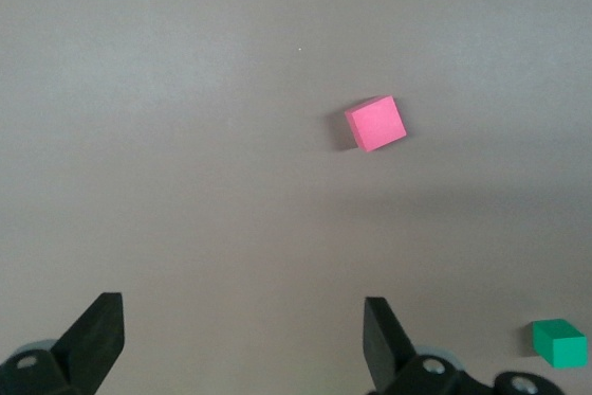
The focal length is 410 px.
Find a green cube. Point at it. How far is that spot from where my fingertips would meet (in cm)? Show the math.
Where the fingertips would meet: at (243, 319), depth ≈ 16.4 cm
Green cube: at (559, 343), depth ≈ 61.3 cm
Forward = object depth - fingertip depth = 61.3 - 16.4 = 44.9 cm
Right of the fingertips ≈ 44.8 cm
Down from the fingertips ≈ 20.8 cm
Straight-line distance = sqrt(forward^2 + right^2 + down^2) = sqrt(44.9^2 + 44.8^2 + 20.8^2) = 66.8 cm
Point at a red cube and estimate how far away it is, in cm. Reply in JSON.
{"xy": [375, 124], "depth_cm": 55.7}
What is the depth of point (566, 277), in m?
0.648
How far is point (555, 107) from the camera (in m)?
0.604
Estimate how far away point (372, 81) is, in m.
0.606
